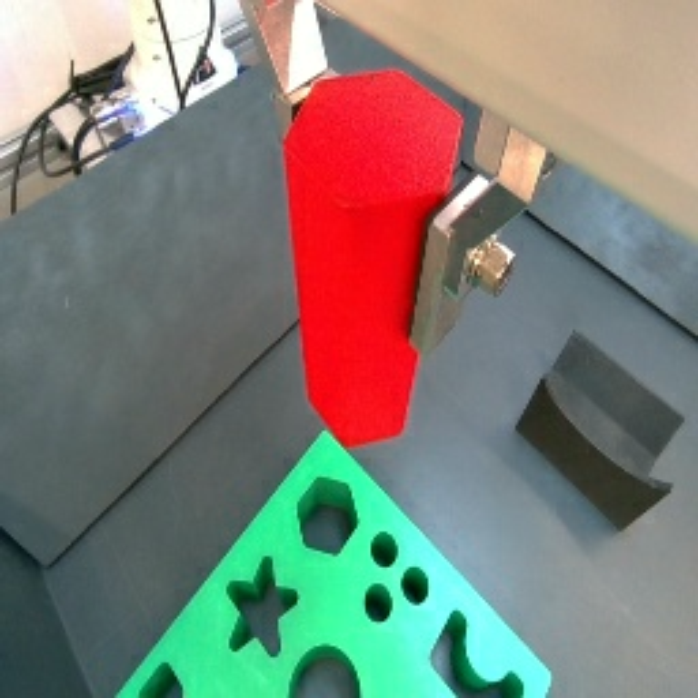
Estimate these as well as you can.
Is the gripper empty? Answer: No, it's holding something.
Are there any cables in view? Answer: Yes, at the upper left.
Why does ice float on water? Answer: Ice floats because it is less dense than liquid water.
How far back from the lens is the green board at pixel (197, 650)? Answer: About 318 millimetres
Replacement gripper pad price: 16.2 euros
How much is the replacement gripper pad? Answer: The replacement gripper pad costs 16.2 euros.
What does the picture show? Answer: A gripper holds a red prism-shaped block above a green board with shaped holes, with a dark curved block lying nearby on a grey surface.
